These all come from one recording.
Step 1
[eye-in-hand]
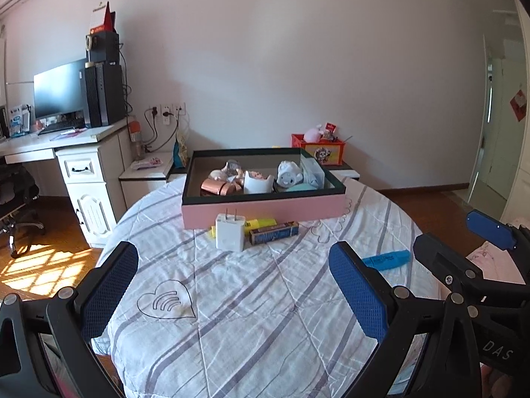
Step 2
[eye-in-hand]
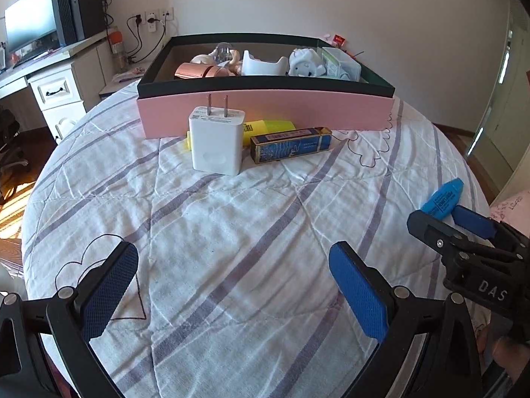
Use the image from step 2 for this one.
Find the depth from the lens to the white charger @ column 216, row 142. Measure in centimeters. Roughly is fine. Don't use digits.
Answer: seventeen centimetres
